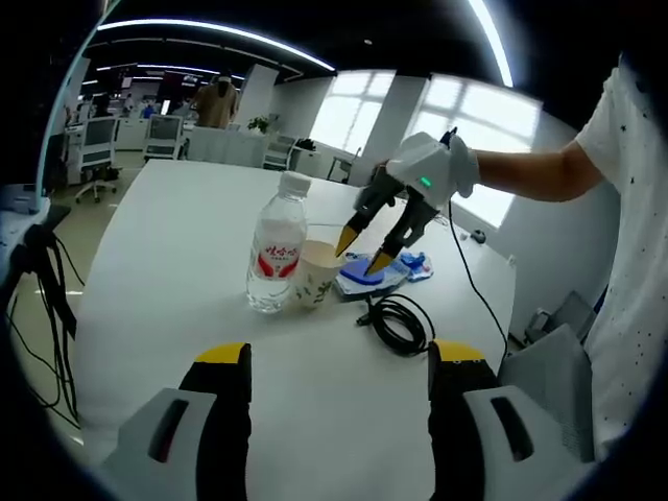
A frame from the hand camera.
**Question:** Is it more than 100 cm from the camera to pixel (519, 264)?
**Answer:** Yes

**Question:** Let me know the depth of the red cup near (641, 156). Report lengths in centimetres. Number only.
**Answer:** No red cup in this image

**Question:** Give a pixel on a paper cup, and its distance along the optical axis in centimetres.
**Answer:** (316, 273), 27.5 cm

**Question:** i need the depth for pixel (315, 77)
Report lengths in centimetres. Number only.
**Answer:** 413.0

